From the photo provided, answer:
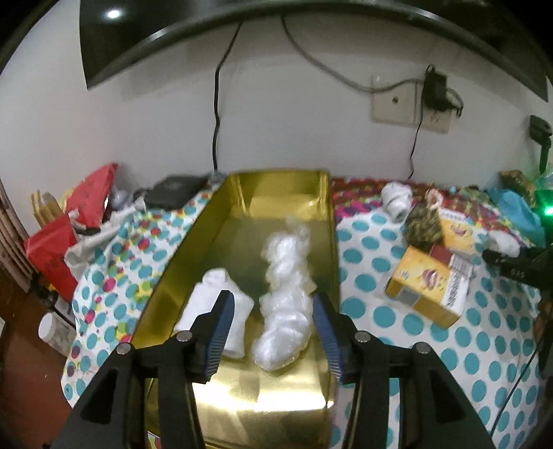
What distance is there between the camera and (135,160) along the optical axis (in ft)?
1.37

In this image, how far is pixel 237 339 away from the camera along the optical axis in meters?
0.14

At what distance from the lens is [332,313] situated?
9.3cm

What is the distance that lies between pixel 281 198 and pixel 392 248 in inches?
7.16

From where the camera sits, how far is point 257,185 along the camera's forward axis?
32.5cm

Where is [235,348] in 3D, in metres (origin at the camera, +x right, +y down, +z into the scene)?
(-0.028, 0.081, 0.141)

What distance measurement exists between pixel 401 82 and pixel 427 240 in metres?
0.27

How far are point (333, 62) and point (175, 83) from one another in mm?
288

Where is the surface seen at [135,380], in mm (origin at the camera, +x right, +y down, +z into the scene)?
(-50, 52, 52)

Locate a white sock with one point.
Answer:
(211,304)

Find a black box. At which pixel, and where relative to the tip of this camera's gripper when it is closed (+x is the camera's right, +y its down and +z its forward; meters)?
(172, 190), offset (-0.195, -0.130, 0.245)

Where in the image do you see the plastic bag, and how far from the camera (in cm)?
(283,306), 16.0 cm

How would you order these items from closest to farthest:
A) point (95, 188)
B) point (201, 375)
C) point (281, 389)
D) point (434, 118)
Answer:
point (201, 375)
point (281, 389)
point (434, 118)
point (95, 188)

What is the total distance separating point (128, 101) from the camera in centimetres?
31.2

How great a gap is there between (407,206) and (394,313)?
0.16m

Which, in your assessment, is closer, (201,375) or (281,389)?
(201,375)

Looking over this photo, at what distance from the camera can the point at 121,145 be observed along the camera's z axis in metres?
0.39

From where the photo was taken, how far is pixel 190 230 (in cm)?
22.3

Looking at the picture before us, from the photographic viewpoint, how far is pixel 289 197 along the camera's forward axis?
0.33 m

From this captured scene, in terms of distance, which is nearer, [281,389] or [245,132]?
[281,389]
